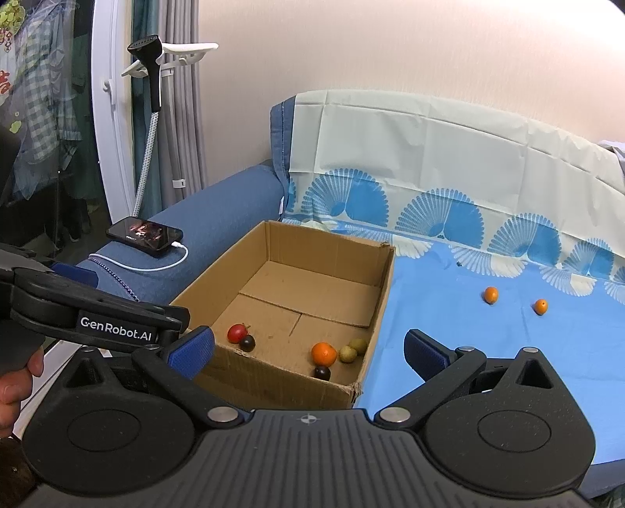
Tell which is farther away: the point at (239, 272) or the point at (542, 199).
The point at (542, 199).
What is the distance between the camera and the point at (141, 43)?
22.4 inches.
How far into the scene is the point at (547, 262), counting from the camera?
27.5 inches.
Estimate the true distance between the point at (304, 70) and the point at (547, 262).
40.6 inches.
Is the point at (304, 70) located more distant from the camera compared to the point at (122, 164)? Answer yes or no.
No.
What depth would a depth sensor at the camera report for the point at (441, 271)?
27.2 inches.
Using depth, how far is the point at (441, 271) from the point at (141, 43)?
42.0 inches.
